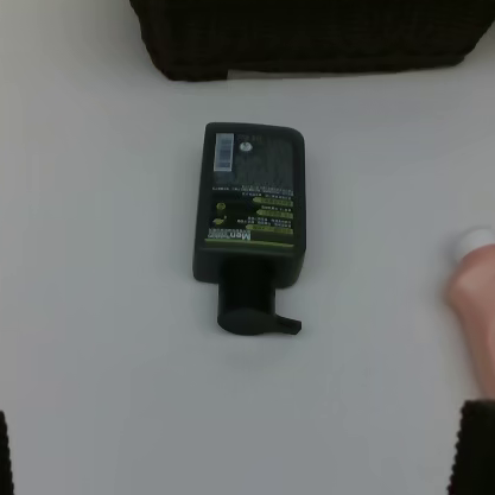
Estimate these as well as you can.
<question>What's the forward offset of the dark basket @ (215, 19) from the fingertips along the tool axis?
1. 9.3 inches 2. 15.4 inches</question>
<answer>2</answer>
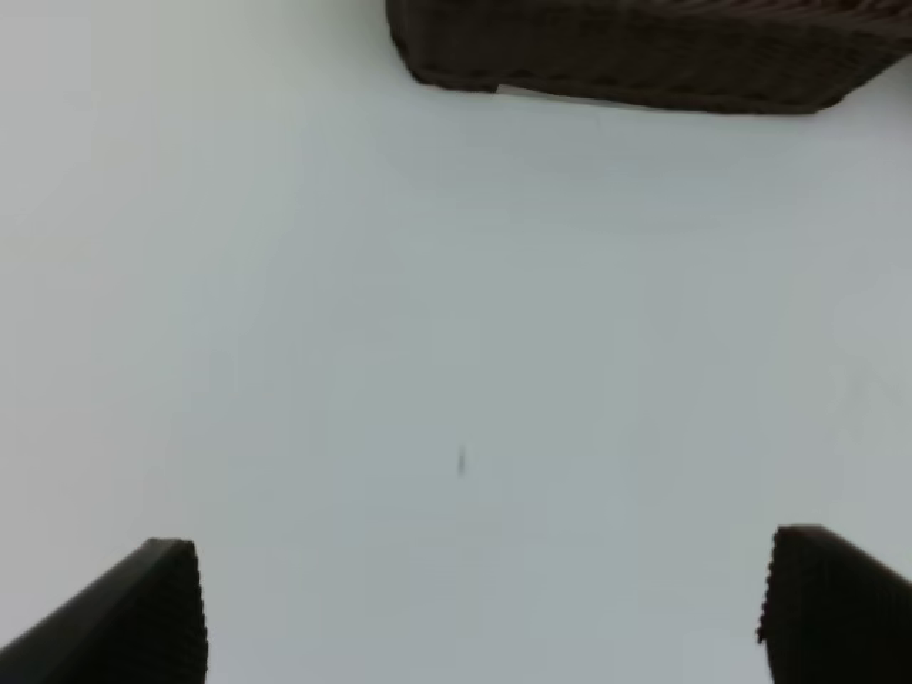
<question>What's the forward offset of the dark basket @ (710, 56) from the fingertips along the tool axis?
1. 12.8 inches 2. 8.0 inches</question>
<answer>1</answer>
